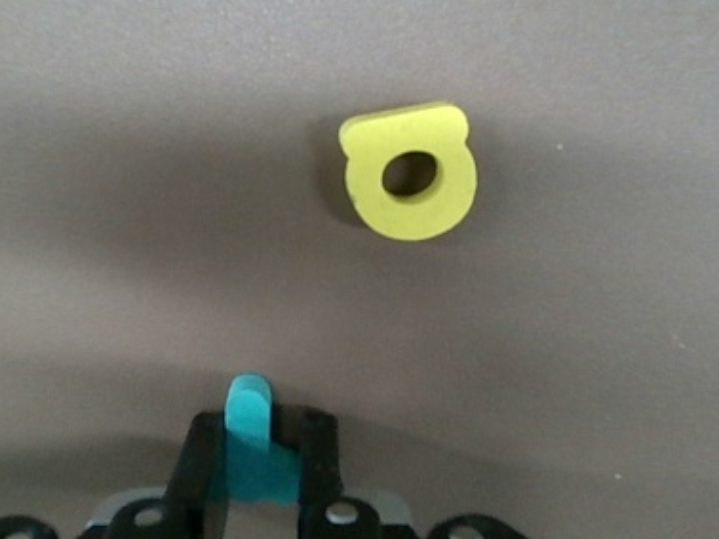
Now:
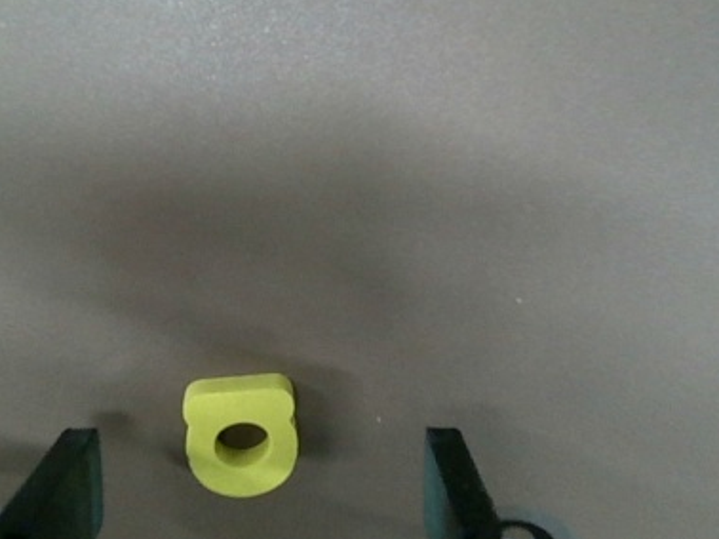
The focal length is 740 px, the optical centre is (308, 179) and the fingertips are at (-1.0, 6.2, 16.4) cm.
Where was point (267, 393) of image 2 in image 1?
[435, 113]
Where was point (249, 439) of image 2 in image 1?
[421, 180]
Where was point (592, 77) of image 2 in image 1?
out of view
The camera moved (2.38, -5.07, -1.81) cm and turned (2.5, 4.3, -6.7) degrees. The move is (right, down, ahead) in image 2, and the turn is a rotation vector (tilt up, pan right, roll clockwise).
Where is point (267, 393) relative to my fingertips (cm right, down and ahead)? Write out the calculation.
Match in image 1: (435, 113)
Lens distortion: small
Corrected for the turn = (435, 113) rotated by (-2.5, -4.3, 6.7) degrees = (383, 158)
Disparity in y = 158 − 393 = -235 px
Pixels from centre = 158 − 179 = -21 px
Depth = (focal length × move down − pixels from centre × move ahead) ÷ disparity = (740 × (-5.07) − (-21) × (-1.81)) ÷ (-235) = (-3751.8 − 38.01) ÷ (-235) = -3789.81 ÷ (-235) = 16.1 cm
Right of the camera = (x − centre x) × depth ÷ focal length = (267 − 308) × 16.1 ÷ 740 = -0.9 cm
Down from the camera = (y − centre y) × depth ÷ focal length = (393 − 179) × 16.1 ÷ 740 = 4.7 cm
Offset = (right, down, depth) − fingertips = (-0.9, 4.7, 16.1) − (-1.0, 6.2, 16.4) = (0.1, -1.5, -0.3) cm
Between the fingers? maybe
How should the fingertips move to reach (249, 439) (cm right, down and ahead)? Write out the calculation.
Match in image 1: (421, 180)
Lens distortion: small
Corrected for the turn = (421, 180) rotated by (-2.5, -4.3, 6.7) degrees = (362, 222)
Disparity in y = 222 − 439 = -217 px
Pixels from centre = 222 − 179 = 43 px
Depth = (focal length × move down − pixels from centre × move ahead) ÷ disparity = (740 × (-5.07) − 43 × (-1.81)) ÷ (-217) = (-3751.8 − (-77.83)) ÷ (-217) = -3673.97 ÷ (-217) = 16.9 cm
Right of the camera = (x − centre x) × depth ÷ focal length = (249 − 308) × 16.9 ÷ 740 = -1.3 cm
Down from the camera = (y − centre y) × depth ÷ focal length = (439 − 179) × 16.9 ÷ 740 = 5.9 cm
Offset = (right, down, depth) − fingertips = (-1.3, 5.9, 16.9) − (-1.0, 6.2, 16.4) = (-0.3, -0.3, 0.5) cm
Between the fingers? yes
